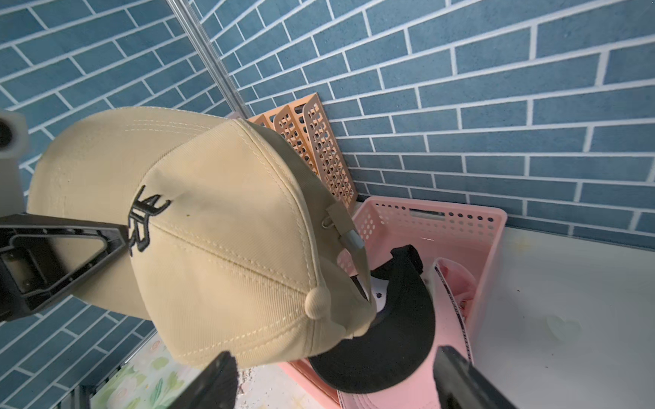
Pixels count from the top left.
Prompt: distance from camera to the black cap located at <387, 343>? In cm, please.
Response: 30.9 centimeters

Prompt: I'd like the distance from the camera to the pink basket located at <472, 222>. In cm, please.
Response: 43.1 centimeters

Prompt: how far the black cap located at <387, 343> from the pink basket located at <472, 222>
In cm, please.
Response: 25.1 centimeters

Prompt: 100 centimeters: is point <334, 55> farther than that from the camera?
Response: no

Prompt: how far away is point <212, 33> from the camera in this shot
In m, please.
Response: 0.686 meters

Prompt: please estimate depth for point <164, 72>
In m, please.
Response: 0.668 meters

